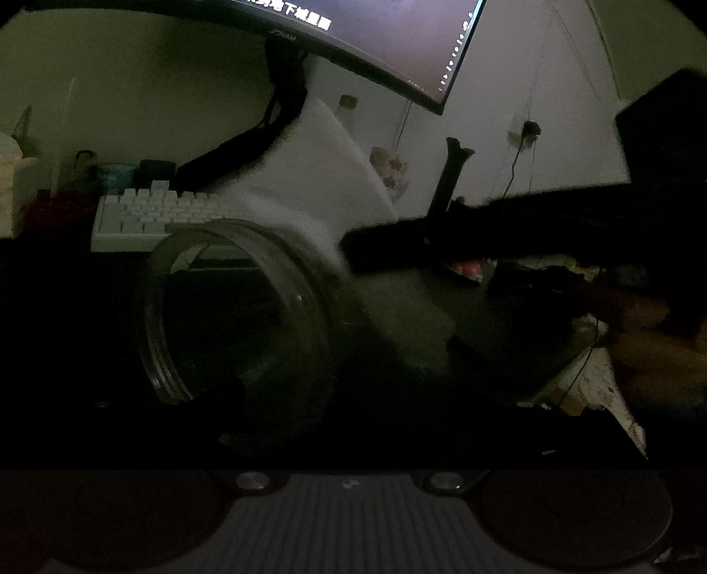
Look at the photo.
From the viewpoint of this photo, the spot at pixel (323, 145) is 13.1 cm away.
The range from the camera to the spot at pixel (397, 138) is 70.9 cm.
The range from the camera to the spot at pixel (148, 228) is 26.2 cm.
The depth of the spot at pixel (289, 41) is 27.5 cm.
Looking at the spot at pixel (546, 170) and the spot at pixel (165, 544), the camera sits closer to the spot at pixel (165, 544).
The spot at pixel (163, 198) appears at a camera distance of 33.0 cm.
